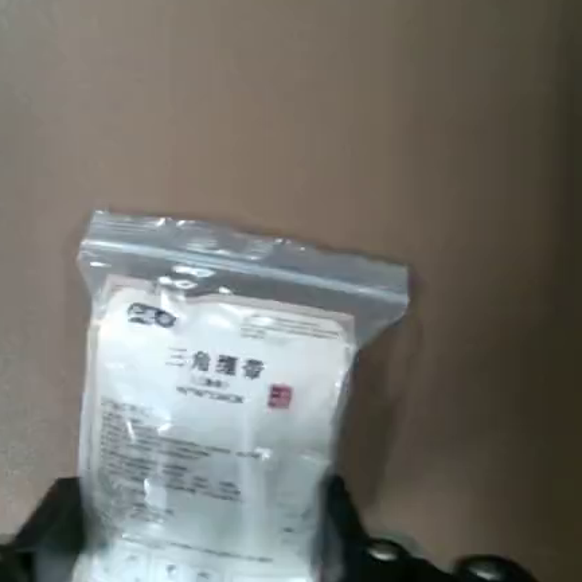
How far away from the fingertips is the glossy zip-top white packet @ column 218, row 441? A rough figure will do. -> Approximately 3cm
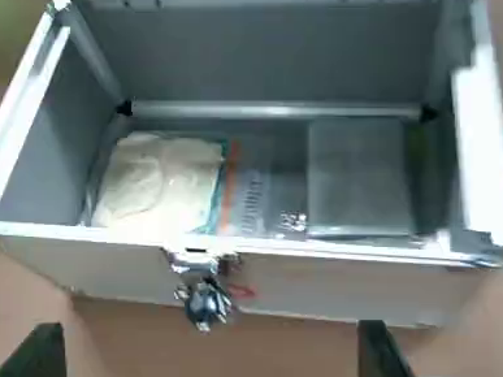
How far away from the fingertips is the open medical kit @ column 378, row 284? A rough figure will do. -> Approximately 10cm
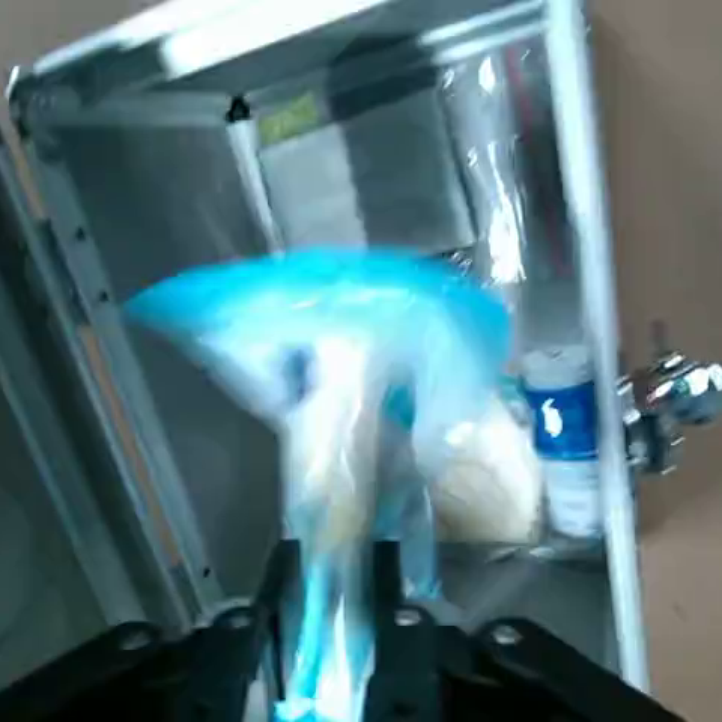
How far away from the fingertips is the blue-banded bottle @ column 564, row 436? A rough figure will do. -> Approximately 12cm
